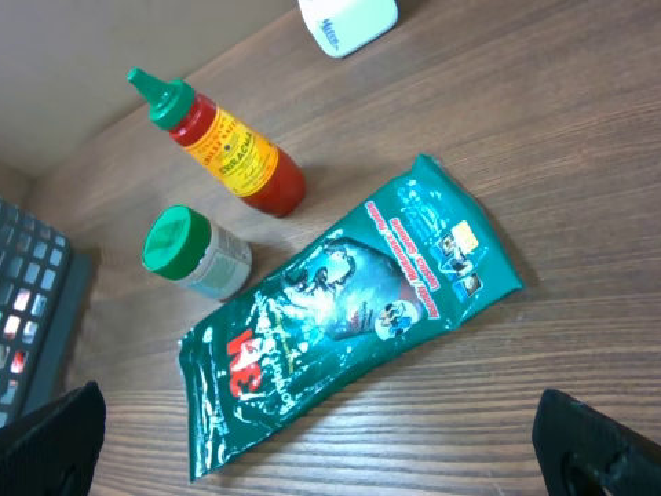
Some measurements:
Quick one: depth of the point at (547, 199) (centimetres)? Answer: 30.1
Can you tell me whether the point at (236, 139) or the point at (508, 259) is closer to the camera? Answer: point at (508, 259)
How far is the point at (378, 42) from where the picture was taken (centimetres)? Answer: 47.4
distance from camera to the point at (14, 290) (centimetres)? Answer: 53.6
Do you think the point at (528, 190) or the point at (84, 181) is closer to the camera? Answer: point at (528, 190)
